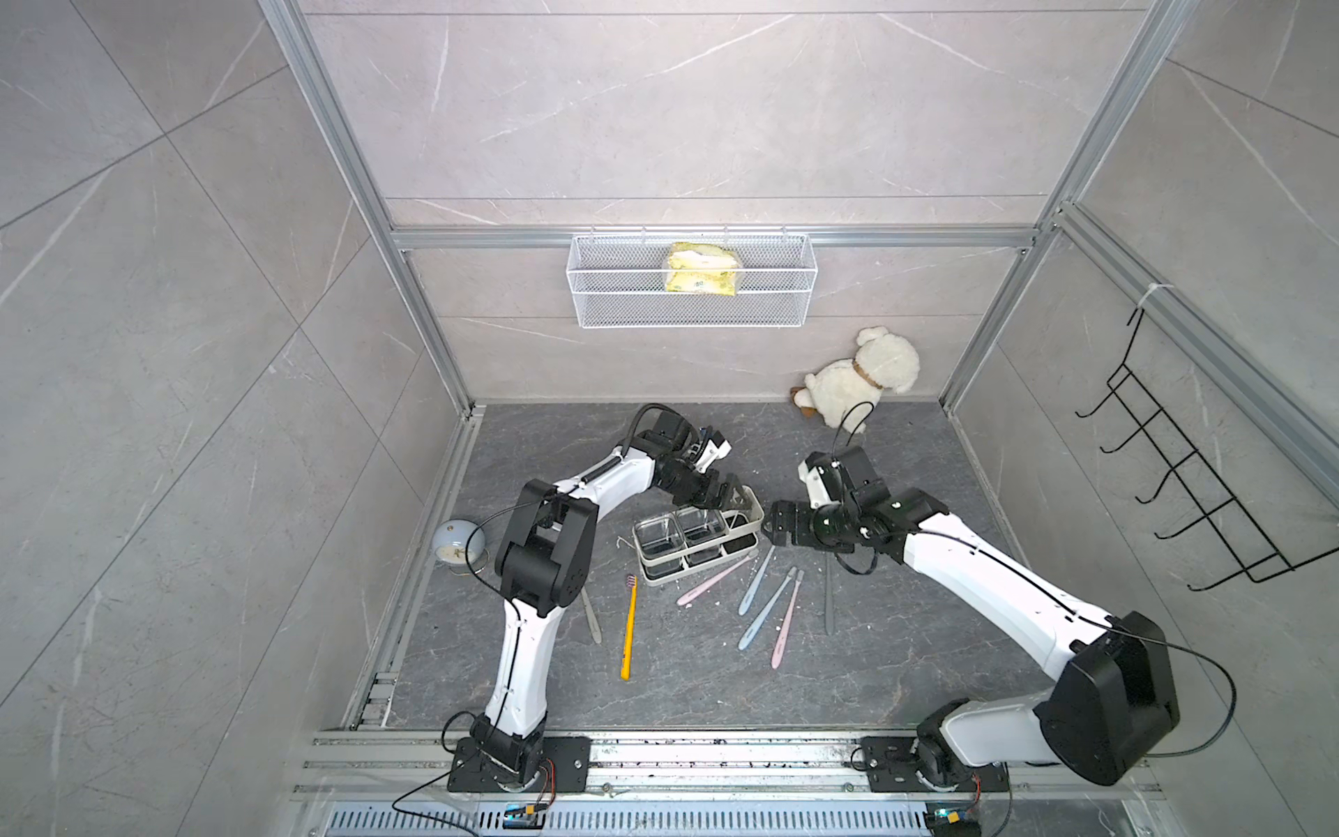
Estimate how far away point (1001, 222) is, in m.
0.934
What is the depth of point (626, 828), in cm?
71.0
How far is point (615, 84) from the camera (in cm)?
76.4
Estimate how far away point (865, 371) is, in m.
1.092
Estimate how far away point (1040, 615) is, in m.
0.458
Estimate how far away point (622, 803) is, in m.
0.723
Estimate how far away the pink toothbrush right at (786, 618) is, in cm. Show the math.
Real size ≈ 17.8 cm
Opposite edges: (772, 666), (800, 569)
Size in the image = √((800 − 772)² + (666 − 569)²) = 101 px
Focal length ≈ 510 px
Depth = focal length × real size / size in the image = 510 × 17.8 / 101 = 89.9 cm
